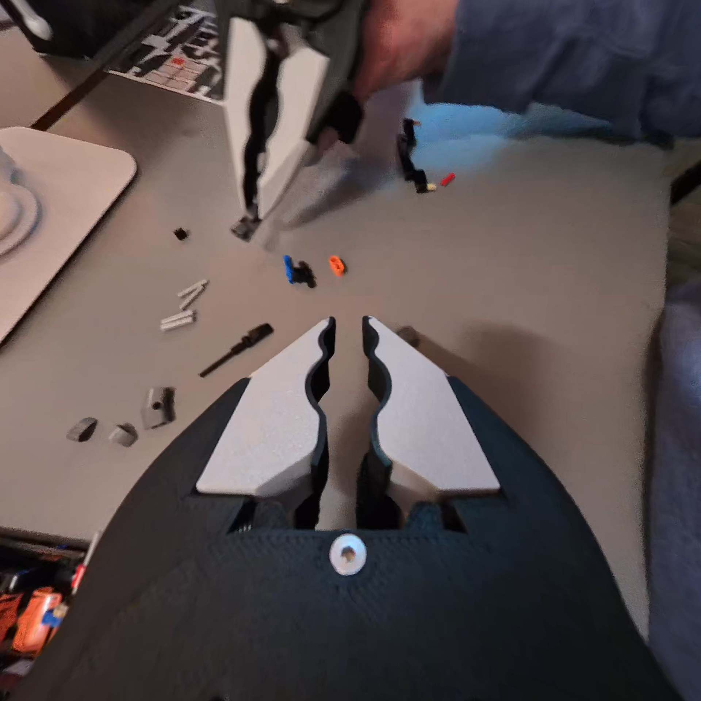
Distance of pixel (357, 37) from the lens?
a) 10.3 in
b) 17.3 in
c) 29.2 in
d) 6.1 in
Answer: d
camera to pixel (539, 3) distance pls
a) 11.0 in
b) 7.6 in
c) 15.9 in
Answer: b
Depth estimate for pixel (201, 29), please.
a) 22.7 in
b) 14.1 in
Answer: b
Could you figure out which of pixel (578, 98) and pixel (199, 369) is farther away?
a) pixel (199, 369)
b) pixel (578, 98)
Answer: b
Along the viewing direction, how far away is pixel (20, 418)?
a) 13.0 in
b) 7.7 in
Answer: b
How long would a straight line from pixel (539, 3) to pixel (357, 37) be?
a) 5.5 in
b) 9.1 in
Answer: a
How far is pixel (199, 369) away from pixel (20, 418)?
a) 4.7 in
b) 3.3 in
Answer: a
